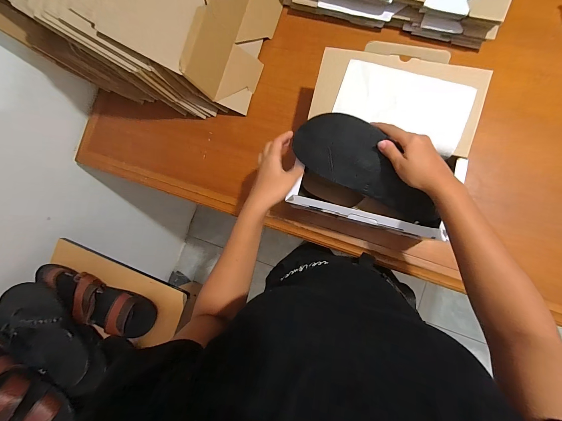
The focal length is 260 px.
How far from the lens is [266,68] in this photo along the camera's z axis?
0.62 meters

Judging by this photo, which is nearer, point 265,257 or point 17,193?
point 17,193

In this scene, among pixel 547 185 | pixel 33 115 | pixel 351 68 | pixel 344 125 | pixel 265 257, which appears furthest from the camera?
pixel 265 257

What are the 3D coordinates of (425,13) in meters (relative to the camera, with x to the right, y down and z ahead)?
(0.291, -0.397, 0.528)

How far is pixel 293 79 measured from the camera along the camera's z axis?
24.53 inches

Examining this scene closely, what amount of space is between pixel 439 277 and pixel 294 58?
575mm

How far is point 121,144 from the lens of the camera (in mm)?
682

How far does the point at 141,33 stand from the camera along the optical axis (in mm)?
484

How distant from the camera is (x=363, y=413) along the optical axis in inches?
15.41

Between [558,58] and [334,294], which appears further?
[558,58]

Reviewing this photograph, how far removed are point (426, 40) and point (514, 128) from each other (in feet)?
0.86

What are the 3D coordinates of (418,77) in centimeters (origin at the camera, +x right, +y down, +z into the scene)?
(23.9, -23.1, 45.3)

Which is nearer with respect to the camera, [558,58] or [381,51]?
[381,51]

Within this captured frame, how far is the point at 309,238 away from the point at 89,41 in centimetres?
53.3

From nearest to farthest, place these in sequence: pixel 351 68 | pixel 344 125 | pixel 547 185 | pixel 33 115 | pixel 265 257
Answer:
pixel 344 125, pixel 351 68, pixel 547 185, pixel 33 115, pixel 265 257

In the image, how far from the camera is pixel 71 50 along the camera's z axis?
1.811 ft

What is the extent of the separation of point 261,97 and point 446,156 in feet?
1.35

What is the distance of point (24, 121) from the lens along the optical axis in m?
0.61

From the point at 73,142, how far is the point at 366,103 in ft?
2.43

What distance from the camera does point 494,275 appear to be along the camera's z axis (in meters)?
0.31

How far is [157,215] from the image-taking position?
136.1 cm

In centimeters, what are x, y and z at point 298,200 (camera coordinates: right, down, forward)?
(3.2, -1.8, 47.0)

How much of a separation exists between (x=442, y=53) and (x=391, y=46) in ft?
0.27
